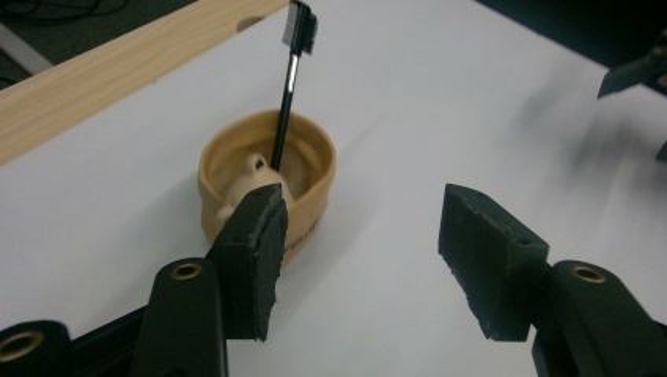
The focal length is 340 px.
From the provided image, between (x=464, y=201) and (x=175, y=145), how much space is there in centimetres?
25.0

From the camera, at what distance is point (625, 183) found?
0.34m

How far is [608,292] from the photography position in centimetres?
6.2

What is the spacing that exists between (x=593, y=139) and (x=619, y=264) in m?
0.15

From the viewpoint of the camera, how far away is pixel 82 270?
0.705ft

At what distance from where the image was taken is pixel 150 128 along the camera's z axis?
0.924ft

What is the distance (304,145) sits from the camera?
0.715 ft

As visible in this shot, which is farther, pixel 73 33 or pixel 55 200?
pixel 73 33

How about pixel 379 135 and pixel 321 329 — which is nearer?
pixel 321 329

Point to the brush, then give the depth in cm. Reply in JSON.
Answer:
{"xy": [290, 87], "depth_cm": 20.1}

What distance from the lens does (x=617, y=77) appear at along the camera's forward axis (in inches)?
11.05

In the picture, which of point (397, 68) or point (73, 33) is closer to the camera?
point (397, 68)

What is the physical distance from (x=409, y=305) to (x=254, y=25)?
326 mm

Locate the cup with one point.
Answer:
[268,178]

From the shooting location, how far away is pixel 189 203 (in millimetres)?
251

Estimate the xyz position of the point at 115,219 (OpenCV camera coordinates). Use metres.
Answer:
(-0.152, 0.021, 0.236)

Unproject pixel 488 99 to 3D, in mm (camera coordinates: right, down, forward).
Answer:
(168, -97, 369)

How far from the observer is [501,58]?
0.41 meters

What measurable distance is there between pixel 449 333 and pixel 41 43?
68.19 inches
